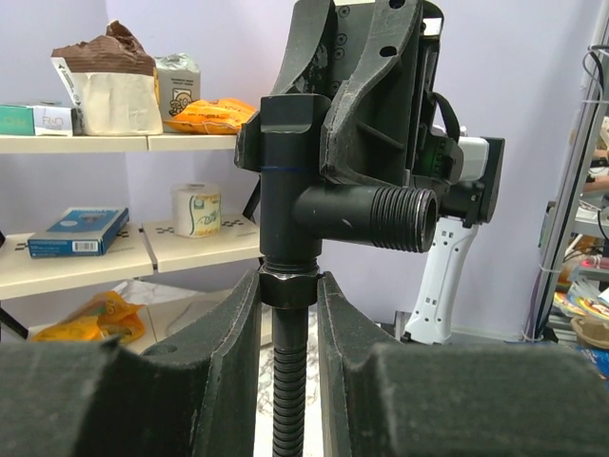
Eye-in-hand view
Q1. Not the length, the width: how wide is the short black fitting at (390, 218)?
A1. I'd say 0.019 meters.

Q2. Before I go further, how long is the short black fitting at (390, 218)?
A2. Around 0.048 meters, longest side.

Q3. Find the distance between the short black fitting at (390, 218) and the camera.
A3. It's roughly 0.115 meters from the lens.

